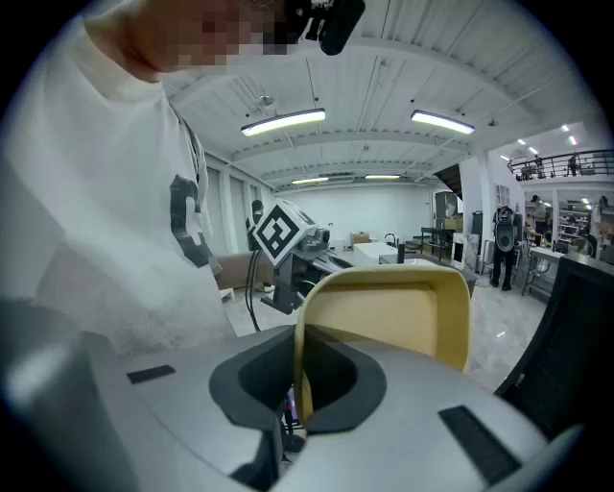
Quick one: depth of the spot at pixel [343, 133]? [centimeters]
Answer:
Maybe 246.7 centimeters.
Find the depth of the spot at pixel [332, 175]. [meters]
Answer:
It's about 4.429 meters away.
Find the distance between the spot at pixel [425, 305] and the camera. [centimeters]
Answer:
It's 11.8 centimeters away.
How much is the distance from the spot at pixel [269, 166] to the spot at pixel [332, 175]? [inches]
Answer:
It comes to 80.5 inches.
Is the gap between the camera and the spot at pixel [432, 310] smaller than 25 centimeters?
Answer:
Yes
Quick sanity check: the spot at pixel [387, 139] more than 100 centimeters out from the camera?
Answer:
Yes
